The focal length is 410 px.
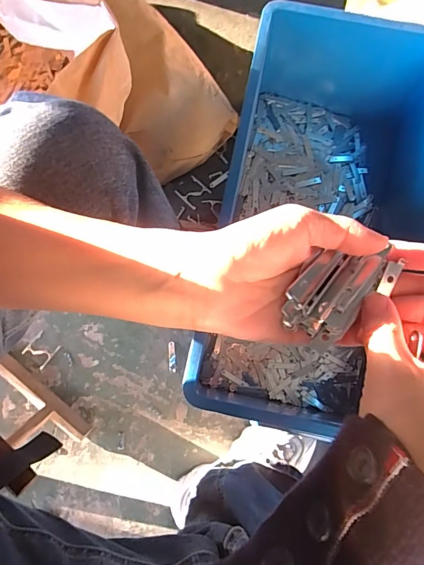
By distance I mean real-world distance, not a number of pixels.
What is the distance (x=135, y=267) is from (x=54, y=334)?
0.572 meters

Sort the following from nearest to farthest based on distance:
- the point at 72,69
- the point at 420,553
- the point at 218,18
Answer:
the point at 420,553, the point at 72,69, the point at 218,18

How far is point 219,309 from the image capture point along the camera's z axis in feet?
0.679

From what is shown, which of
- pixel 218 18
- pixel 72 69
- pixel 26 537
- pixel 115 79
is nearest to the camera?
pixel 26 537

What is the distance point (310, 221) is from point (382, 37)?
0.587 meters

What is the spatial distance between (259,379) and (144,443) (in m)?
0.224

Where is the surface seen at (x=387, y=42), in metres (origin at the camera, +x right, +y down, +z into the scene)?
(0.269, -0.367, 0.652)

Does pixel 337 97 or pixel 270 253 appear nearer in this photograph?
pixel 270 253

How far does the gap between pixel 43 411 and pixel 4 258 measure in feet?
1.744

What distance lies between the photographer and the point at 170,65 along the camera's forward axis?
0.713 m

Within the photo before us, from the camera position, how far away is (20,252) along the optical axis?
0.213 m

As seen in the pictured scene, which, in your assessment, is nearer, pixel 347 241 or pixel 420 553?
pixel 420 553

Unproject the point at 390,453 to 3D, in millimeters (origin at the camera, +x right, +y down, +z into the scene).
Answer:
(71, 69, 165)

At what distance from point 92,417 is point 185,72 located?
622mm

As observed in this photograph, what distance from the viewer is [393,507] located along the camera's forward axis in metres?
0.159

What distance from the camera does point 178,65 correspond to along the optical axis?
0.720 m

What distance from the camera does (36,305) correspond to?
0.228 meters

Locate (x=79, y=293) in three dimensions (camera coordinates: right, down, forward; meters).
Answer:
(-0.072, 0.006, 0.218)

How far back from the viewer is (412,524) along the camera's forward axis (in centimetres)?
15.7

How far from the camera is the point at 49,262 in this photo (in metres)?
0.213

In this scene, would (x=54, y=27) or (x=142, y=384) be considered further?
(x=142, y=384)

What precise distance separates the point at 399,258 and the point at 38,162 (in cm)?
22.7

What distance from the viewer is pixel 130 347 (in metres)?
0.719
